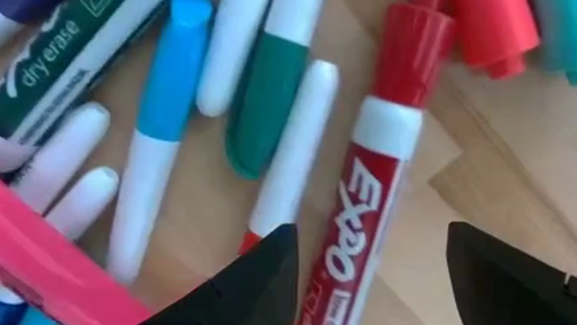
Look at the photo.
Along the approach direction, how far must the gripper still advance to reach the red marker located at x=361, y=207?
0.008 m
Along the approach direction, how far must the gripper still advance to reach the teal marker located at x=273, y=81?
0.017 m
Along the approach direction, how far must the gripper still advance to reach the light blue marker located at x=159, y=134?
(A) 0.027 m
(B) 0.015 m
(B) 0.015 m
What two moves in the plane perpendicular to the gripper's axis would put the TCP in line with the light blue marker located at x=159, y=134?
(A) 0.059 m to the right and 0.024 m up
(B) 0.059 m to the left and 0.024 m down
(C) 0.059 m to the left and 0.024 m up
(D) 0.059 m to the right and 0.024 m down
(C) 0.059 m to the left and 0.024 m up
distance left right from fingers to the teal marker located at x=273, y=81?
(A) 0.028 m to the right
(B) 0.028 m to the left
(B) 0.028 m to the left
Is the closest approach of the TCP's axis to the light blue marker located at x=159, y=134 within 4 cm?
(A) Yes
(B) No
(B) No
